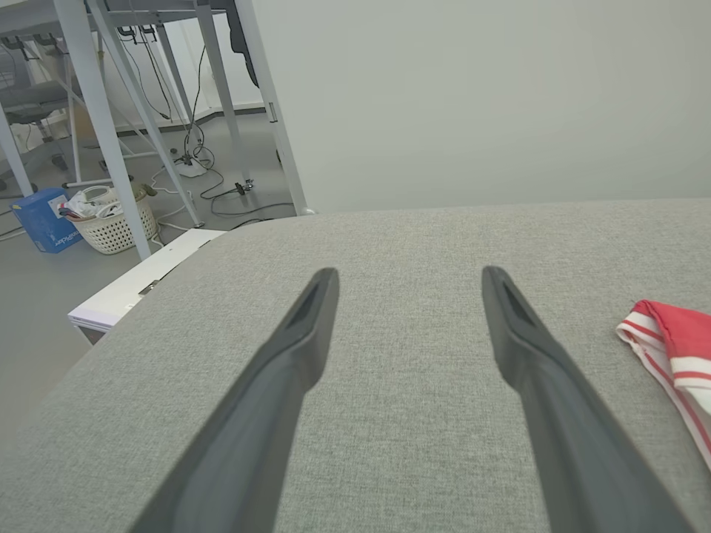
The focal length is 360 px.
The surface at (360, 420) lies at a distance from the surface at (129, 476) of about 14 cm.
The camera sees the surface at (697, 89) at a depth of 45 cm.
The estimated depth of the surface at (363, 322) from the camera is 29 cm.
